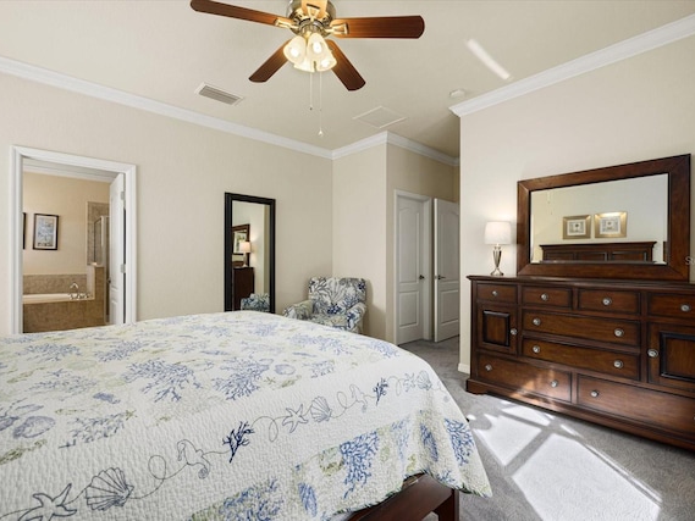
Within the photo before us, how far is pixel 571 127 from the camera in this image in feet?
9.59

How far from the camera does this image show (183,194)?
362 cm

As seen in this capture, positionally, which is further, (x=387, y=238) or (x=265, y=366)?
(x=387, y=238)

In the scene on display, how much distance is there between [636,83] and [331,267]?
367 centimetres

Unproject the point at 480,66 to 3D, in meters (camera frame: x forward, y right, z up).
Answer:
(2.85, 1.08, 1.58)

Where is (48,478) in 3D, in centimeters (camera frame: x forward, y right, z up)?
(66, -58, -42)

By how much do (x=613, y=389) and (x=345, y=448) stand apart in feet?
7.22

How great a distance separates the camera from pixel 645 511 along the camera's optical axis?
165 cm

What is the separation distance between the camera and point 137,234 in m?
3.33

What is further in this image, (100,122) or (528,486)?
(100,122)

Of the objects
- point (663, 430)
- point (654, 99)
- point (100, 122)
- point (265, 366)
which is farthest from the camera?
point (100, 122)

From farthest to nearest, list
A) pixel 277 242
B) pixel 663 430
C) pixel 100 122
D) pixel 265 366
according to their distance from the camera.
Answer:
pixel 277 242
pixel 100 122
pixel 663 430
pixel 265 366

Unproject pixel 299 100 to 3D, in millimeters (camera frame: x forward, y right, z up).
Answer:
(3401, -473, 1574)

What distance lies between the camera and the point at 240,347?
1504mm

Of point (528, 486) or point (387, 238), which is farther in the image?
point (387, 238)

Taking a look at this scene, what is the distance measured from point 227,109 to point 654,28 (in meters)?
3.56

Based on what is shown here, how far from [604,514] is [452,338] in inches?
141

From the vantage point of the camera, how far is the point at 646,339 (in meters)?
2.23

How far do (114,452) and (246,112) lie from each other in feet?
11.8

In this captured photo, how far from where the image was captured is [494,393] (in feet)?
9.85

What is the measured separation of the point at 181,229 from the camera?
3617 millimetres

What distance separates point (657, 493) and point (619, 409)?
2.05 ft

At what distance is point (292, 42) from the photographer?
200 cm
